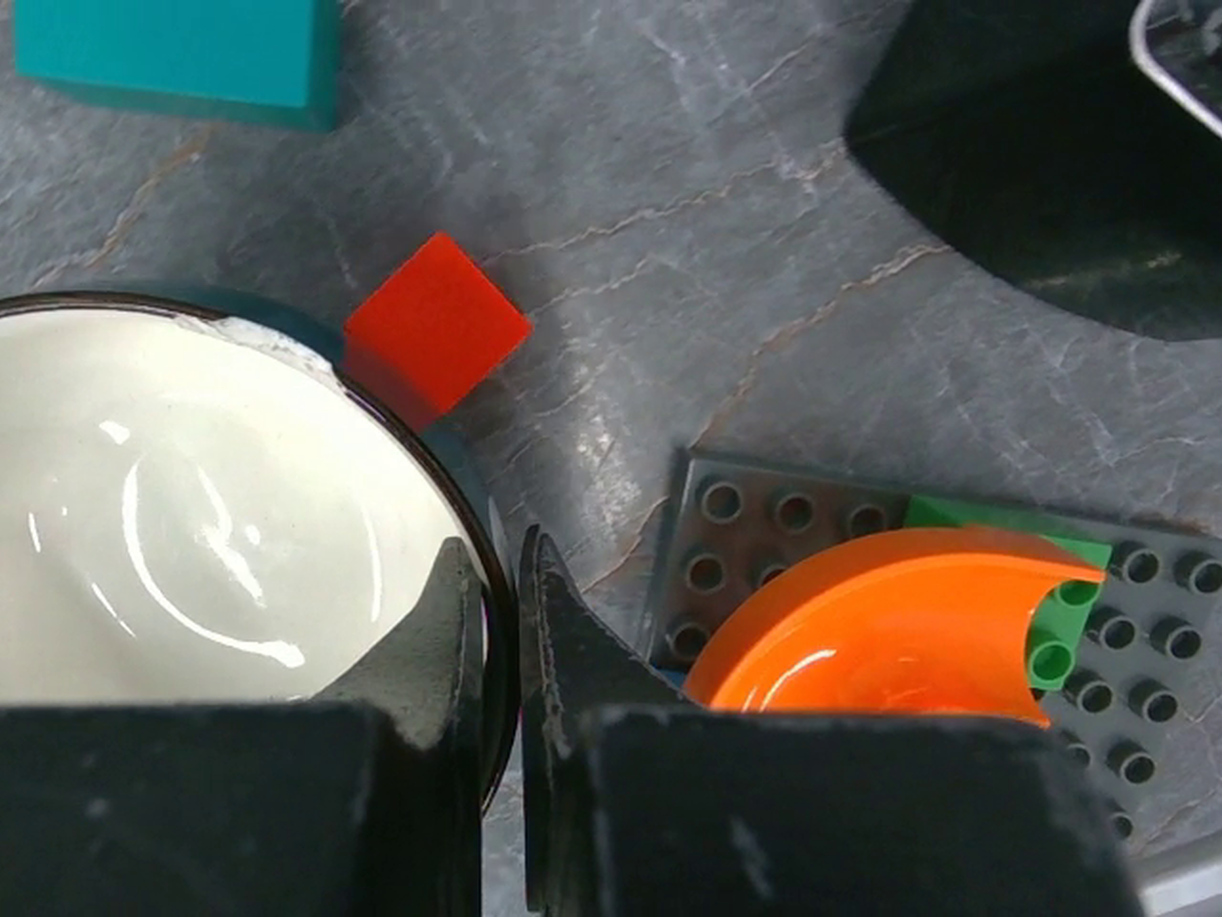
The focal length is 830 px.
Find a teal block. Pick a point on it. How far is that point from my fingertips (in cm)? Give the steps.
Where the fingertips would meet: pixel (506, 554), depth ≈ 15.0 cm
Teal block: pixel (195, 58), depth ≈ 13.9 cm
Forward = object depth - fingertip depth = 13.9 - 15.0 = -1.1 cm
Right of the fingertips ≈ -5.3 cm
Down from the fingertips ≈ -8.5 cm
Straight-line distance = √(forward² + right² + down²) = √((-1.1)² + (-5.3)² + (-8.5)²) = 10.1 cm
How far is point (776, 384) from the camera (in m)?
0.181
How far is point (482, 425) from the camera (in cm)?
18.0
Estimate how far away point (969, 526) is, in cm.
15.0
